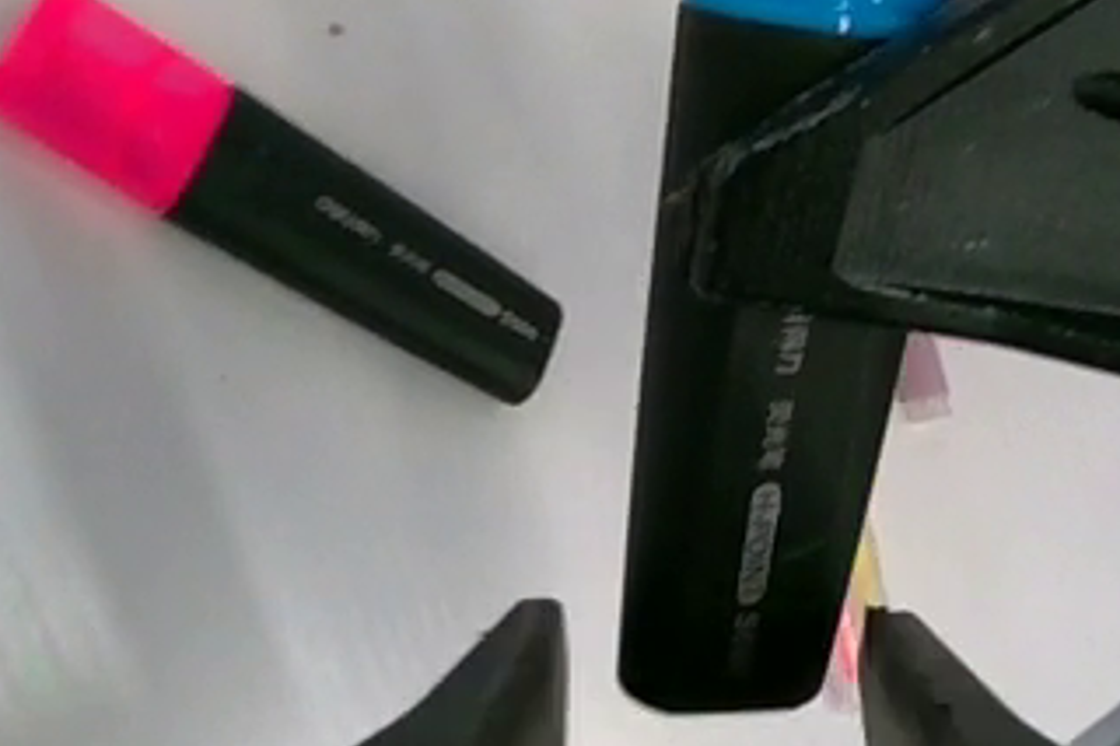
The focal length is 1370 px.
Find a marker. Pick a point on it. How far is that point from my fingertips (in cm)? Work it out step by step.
Where the fingertips would meet: at (726, 649), depth ≈ 14.9 cm
Marker: at (89, 82), depth ≈ 21.4 cm
Forward = object depth - fingertip depth = 21.4 - 14.9 = 6.5 cm
Right of the fingertips ≈ -10.1 cm
Down from the fingertips ≈ -8.1 cm
Total distance = sqrt(forward^2 + right^2 + down^2) = sqrt(6.5^2 + (-10.1)^2 + (-8.1)^2) = 14.5 cm
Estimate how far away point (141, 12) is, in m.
0.24
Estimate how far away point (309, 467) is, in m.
0.24
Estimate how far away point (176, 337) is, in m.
0.23
